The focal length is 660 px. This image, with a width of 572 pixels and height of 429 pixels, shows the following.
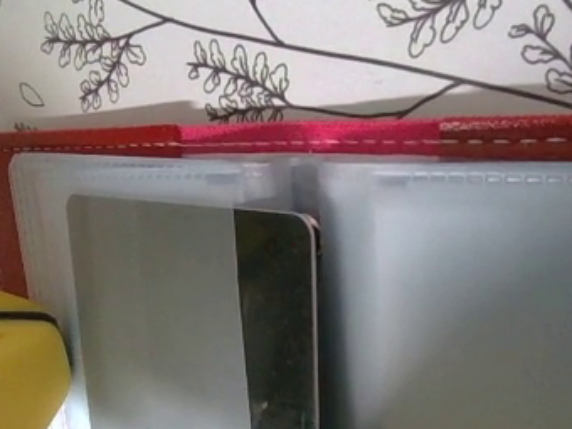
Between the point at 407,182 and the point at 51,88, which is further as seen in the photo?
the point at 51,88

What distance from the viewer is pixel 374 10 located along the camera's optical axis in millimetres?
87

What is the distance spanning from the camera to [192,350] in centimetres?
10.5

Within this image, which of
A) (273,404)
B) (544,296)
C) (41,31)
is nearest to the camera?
(544,296)

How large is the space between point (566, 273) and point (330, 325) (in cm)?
3.4

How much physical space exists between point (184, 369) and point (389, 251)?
0.042 meters

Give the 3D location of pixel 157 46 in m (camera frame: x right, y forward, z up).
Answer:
(-0.020, 0.108, 0.026)

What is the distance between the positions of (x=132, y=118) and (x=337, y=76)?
4.0 cm

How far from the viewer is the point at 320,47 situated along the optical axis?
3.63 inches

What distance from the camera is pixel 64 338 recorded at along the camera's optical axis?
127 millimetres

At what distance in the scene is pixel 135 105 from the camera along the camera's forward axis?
0.113 metres

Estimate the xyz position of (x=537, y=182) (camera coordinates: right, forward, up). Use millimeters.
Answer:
(28, 74, 4)

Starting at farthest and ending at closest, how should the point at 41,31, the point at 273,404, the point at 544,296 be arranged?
1. the point at 41,31
2. the point at 273,404
3. the point at 544,296

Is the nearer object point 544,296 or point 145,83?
point 544,296

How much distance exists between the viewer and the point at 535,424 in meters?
0.078

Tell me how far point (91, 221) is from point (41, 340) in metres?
0.023

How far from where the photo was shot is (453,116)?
8.3 centimetres

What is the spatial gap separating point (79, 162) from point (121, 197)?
0.012 m

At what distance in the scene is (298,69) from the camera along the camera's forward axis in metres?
0.095

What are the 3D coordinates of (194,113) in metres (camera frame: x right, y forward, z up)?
(-0.014, 0.107, 0.016)

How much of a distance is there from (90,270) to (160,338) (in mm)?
19

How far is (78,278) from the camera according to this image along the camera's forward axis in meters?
0.120

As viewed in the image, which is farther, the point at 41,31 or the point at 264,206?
the point at 41,31
